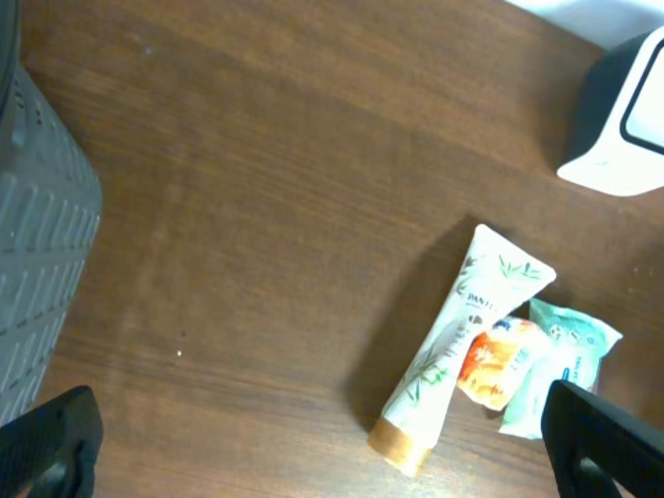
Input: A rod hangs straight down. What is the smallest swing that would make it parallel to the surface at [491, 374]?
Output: 57 deg
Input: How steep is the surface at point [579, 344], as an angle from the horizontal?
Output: 14 deg
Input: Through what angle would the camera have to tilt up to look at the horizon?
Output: 77 deg
